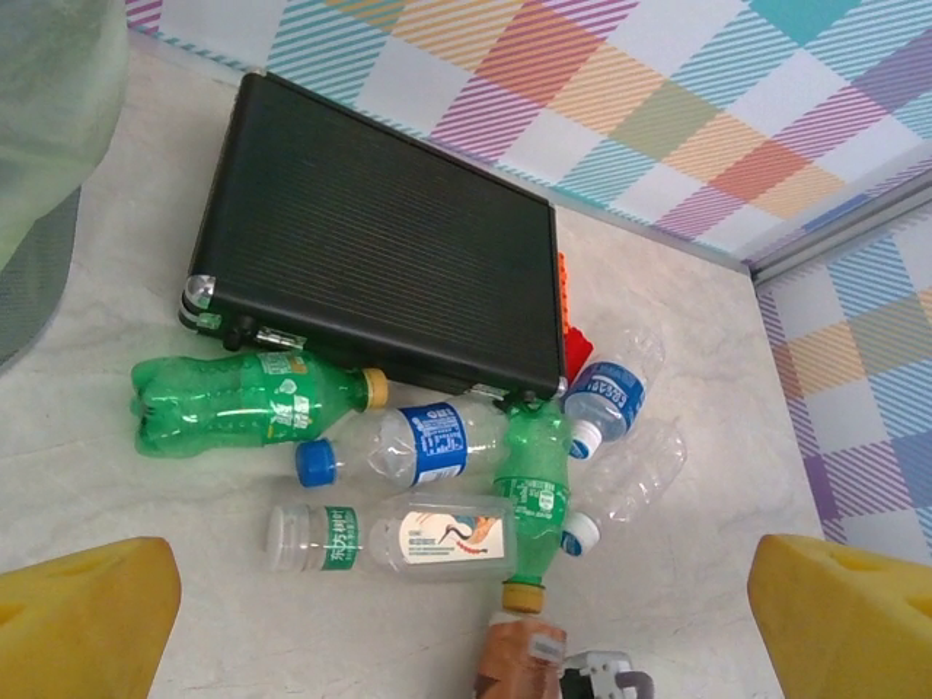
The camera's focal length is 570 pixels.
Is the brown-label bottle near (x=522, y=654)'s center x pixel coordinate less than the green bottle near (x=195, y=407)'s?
No.

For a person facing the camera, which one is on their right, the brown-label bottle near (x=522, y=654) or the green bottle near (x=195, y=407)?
The green bottle.

